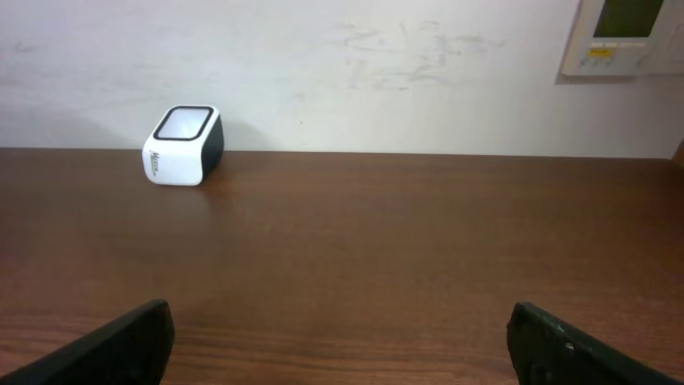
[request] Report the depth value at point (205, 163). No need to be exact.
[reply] The depth is 0.52 m.
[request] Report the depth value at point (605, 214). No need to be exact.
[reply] The depth is 0.46 m.
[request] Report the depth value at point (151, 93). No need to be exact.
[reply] The depth is 0.59 m.
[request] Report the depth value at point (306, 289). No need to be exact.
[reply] The depth is 0.34 m.
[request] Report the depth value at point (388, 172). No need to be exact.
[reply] The depth is 0.56 m.
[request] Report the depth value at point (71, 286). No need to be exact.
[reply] The depth is 0.34 m.
